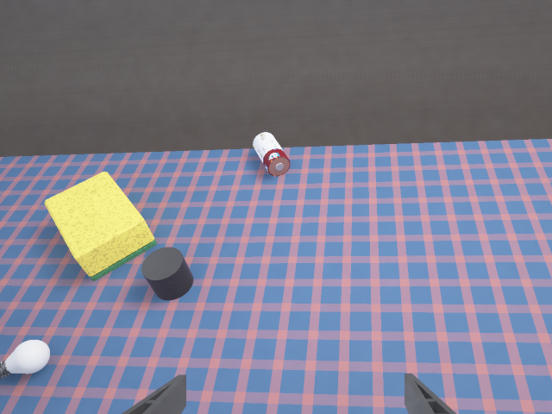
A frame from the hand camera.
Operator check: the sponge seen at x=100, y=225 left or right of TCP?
left

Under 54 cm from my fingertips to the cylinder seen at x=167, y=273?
yes

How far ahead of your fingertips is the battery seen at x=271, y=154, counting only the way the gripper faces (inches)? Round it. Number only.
12

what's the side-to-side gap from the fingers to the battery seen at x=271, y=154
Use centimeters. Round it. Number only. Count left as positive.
4

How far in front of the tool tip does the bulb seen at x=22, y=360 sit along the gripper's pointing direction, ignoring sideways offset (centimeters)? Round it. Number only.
16

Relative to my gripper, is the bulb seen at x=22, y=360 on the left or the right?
left

